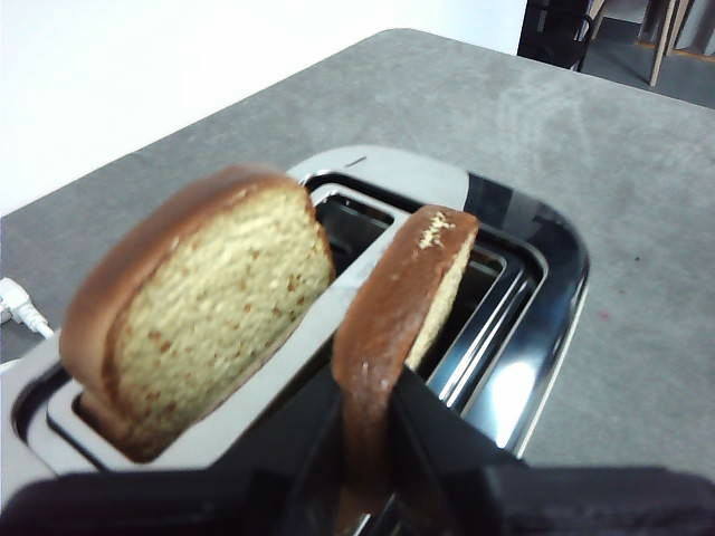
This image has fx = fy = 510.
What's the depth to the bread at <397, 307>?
about 10.8 cm
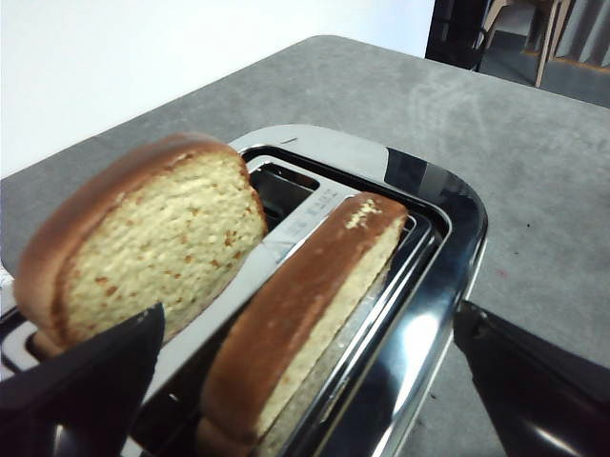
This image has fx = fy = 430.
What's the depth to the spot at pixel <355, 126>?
about 63.9 cm
